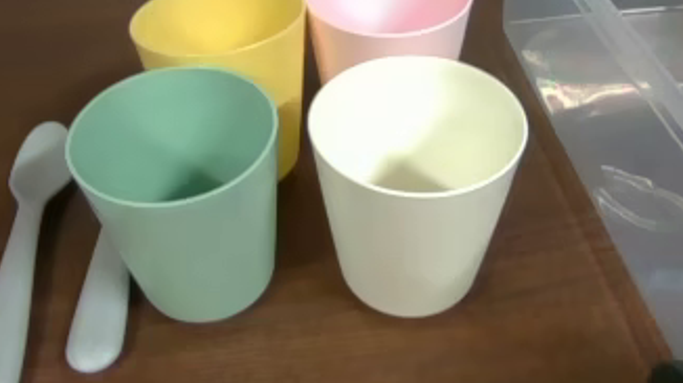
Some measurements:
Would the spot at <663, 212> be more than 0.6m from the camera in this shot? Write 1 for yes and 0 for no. 0
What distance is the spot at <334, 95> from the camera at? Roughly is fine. 0.25m.
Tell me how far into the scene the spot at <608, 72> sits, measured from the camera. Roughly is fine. 0.27m from the camera.
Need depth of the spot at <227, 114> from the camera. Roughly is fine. It's roughly 0.27m from the lens.
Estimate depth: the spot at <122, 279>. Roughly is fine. About 0.29m.
